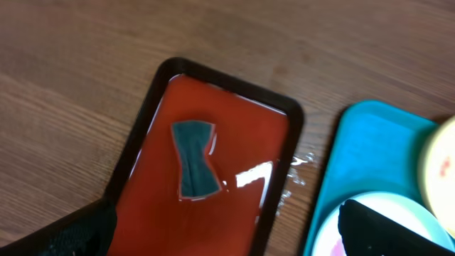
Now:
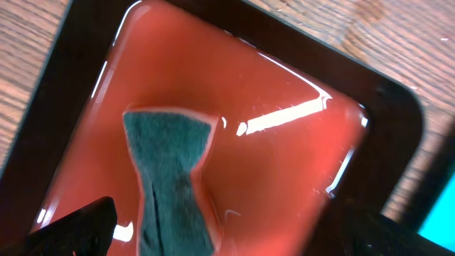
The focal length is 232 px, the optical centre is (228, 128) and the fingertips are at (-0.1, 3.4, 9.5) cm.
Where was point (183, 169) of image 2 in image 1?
[201, 146]
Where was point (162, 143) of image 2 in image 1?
[190, 134]
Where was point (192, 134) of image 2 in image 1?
[203, 129]
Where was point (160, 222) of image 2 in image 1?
[191, 171]
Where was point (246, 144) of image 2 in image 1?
[230, 136]
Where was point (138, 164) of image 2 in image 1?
[179, 146]
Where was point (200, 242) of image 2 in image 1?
[212, 184]
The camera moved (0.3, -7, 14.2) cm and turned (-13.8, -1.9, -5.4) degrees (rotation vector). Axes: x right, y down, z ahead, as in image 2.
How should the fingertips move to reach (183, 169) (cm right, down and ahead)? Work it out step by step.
In image 1: (201, 146)
Lens distortion: small
Corrected for the turn = (201, 146) rotated by (13.8, 1.9, 5.4) degrees = (210, 88)
Shift in y = 88 − 169 = -81 px
Pixels from centre = 88 − 128 = -40 px
Depth = (focal length × move down − pixels from centre × move ahead) / shift = (232 × (-7) − (-40) × 14.2) / (-81) = (-1624 − (-568)) / (-81) = -1056 / (-81) = 13.0 cm
Right of the camera = (x − centre x) × depth / focal length = (183 − 228) × 13.0 / 232 = -2.5 cm
Down from the camera = (y − centre y) × depth / focal length = (169 − 128) × 13.0 / 232 = 2.3 cm
From the fingertips = (right, down, depth) − fingertips = (-2.5, 2.3, 13.0) − (-0.1, 3.4, 9.5) = (-2.4, -1.1, 3.5) cm
Between the fingers? no
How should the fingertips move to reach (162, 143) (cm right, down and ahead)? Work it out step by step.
In image 1: (190, 134)
Lens distortion: small
Corrected for the turn = (190, 134) rotated by (13.8, 1.9, 5.4) degrees = (199, 74)
Shift in y = 74 − 143 = -69 px
Pixels from centre = 74 − 128 = -54 px
Depth = (focal length × move down − pixels from centre × move ahead) / shift = (232 × (-7) − (-54) × 14.2) / (-69) = (-1624 − (-766.8)) / (-69) = -857.2 / (-69) = 12.4 cm
Right of the camera = (x − centre x) × depth / focal length = (162 − 228) × 12.4 / 232 = -3.5 cm
Down from the camera = (y − centre y) × depth / focal length = (143 − 128) × 12.4 / 232 = 0.8 cm
From the fingertips = (right, down, depth) − fingertips = (-3.5, 0.8, 12.4) − (-0.1, 3.4, 9.5) = (-3.4, -2.6, 2.9) cm
Between the fingers? no
